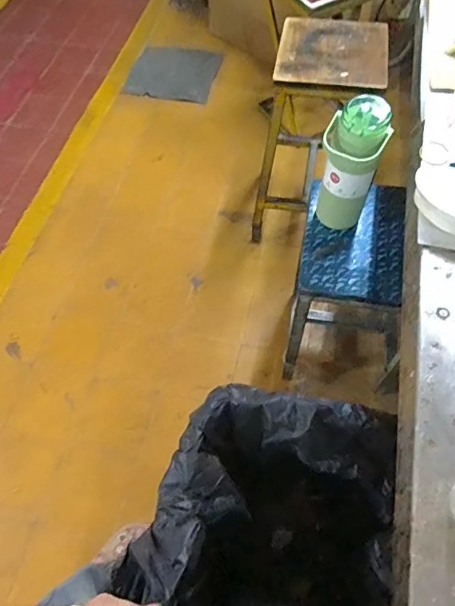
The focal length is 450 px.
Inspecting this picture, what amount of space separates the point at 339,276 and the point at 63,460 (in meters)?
0.915

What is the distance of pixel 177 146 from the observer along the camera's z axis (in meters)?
1.841

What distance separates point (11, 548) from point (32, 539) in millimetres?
52

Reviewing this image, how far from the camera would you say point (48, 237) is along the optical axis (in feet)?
5.322

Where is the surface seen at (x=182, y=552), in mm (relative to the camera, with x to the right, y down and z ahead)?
(-61, 335, 601)

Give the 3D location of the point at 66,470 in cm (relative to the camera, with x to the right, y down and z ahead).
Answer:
(-44.4, 46.3, 123.5)

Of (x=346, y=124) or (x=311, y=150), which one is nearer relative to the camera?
(x=346, y=124)

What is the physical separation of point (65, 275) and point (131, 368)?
44.3cm

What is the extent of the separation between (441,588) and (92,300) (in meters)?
1.311

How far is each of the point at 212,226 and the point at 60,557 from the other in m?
1.113

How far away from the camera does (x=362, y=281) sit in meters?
0.878

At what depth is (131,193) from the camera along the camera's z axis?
1.755m

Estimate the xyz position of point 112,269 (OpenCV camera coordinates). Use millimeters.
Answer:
(-404, -119, 1570)

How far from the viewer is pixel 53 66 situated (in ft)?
7.075

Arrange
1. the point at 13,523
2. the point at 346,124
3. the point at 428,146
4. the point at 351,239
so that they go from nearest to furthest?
1. the point at 428,146
2. the point at 346,124
3. the point at 351,239
4. the point at 13,523

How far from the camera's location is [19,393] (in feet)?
4.419

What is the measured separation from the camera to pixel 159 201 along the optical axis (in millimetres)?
1729

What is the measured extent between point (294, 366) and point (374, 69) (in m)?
0.771

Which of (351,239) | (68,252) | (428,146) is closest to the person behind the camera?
(428,146)

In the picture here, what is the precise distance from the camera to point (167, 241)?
5.315ft

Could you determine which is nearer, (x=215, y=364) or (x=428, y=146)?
(x=428, y=146)

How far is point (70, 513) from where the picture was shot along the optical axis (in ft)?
3.852

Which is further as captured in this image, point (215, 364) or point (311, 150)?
point (311, 150)
